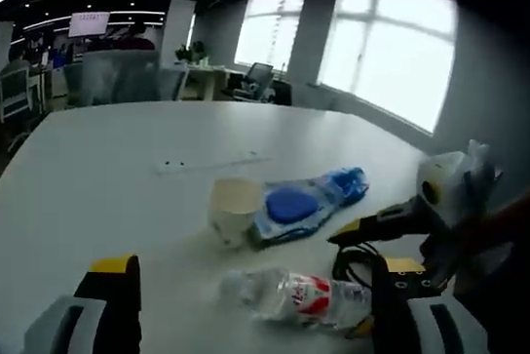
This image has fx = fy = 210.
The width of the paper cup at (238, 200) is 2.1 in.
